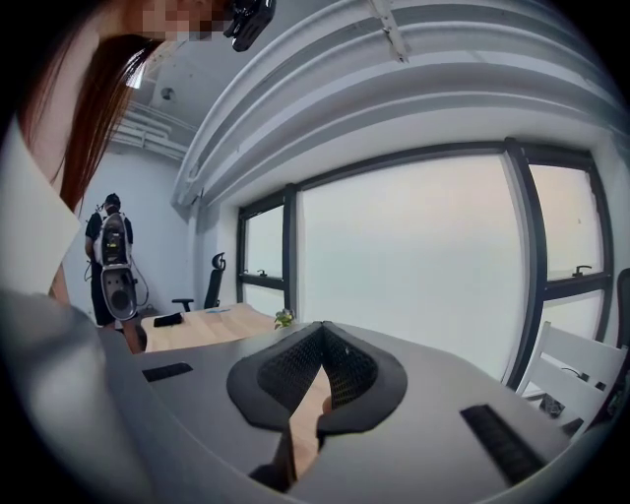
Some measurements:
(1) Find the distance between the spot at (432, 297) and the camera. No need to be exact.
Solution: Looks like 73 cm.
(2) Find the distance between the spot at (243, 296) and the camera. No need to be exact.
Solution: Looks like 173 cm.
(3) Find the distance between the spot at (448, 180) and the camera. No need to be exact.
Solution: Looks like 68 cm.
